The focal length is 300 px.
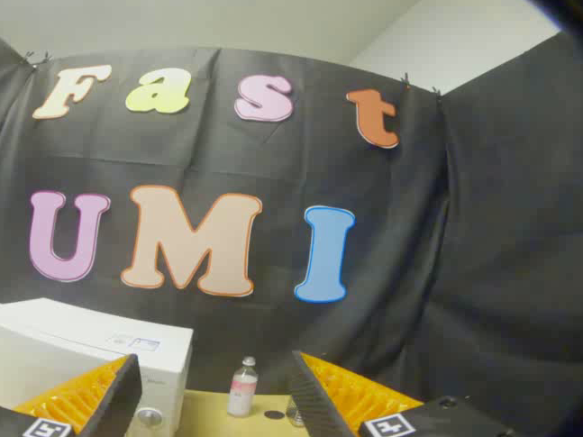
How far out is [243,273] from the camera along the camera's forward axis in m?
0.752

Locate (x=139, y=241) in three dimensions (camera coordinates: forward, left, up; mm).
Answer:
(693, 405, -67)

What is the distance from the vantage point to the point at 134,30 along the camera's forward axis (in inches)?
53.43

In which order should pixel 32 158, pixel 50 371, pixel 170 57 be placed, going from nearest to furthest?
pixel 50 371 < pixel 32 158 < pixel 170 57

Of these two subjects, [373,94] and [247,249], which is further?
[373,94]

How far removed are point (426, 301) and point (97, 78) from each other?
4.725 feet

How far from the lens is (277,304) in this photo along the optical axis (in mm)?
767

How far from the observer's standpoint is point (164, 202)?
0.729 meters

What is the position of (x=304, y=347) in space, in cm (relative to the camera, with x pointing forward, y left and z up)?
(76.8, -5.6, -42.0)

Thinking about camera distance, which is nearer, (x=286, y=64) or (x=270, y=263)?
(x=270, y=263)

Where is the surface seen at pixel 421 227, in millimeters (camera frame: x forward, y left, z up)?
(908, -445, -26)

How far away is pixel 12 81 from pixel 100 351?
1156mm

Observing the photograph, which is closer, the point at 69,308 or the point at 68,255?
the point at 69,308

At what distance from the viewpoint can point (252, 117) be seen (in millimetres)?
850

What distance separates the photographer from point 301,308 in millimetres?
783

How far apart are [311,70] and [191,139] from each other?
21.42 inches

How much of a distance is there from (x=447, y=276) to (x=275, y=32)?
2.008 m

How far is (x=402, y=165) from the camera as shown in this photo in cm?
94.0

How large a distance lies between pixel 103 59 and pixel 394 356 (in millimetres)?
1607

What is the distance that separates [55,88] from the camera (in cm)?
68.4

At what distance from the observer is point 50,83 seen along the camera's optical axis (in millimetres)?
681

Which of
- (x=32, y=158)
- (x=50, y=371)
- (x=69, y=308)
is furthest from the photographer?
(x=32, y=158)

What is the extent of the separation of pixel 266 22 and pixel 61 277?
209.9 centimetres
